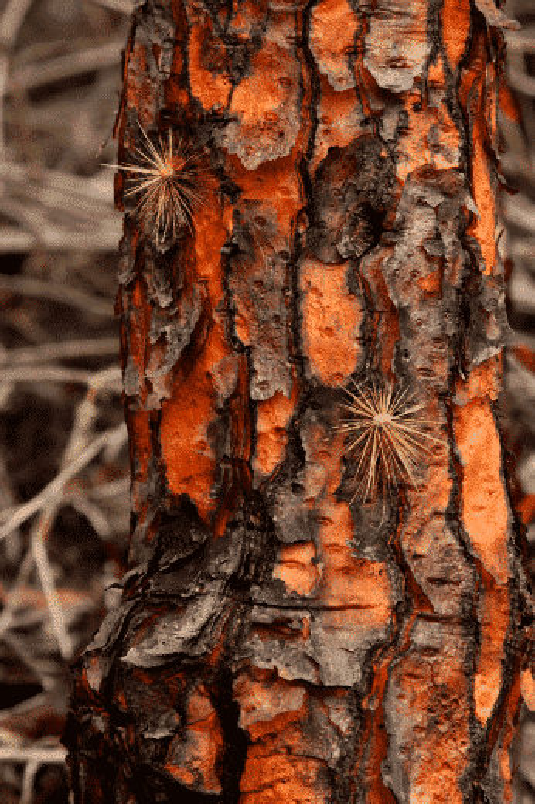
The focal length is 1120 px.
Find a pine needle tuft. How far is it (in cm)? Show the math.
Position in the image: (384, 438)
Edge pixels: (381, 387), (385, 487)
Apparent size = √((385 - 381)² + (487 - 387)²) = 100 px
Actual size ≈ 4.5 cm
Distance from the camera = focal length · actual size / apparent size = 1120 · 4.5 / 100 = 50.4 cm
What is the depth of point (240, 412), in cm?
51.1
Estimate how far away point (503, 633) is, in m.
0.51
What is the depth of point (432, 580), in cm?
50.3
